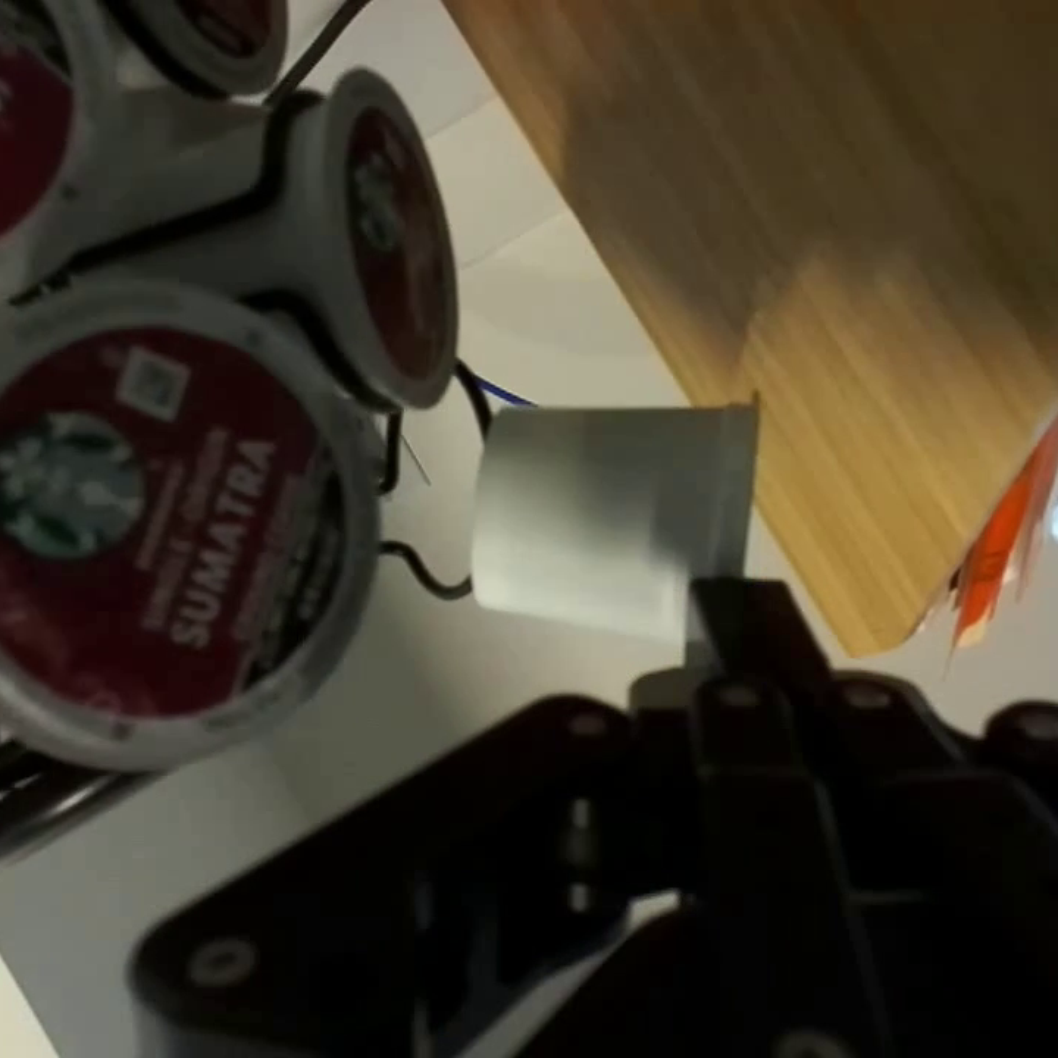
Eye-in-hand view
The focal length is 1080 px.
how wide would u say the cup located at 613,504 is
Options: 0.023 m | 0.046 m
0.046 m
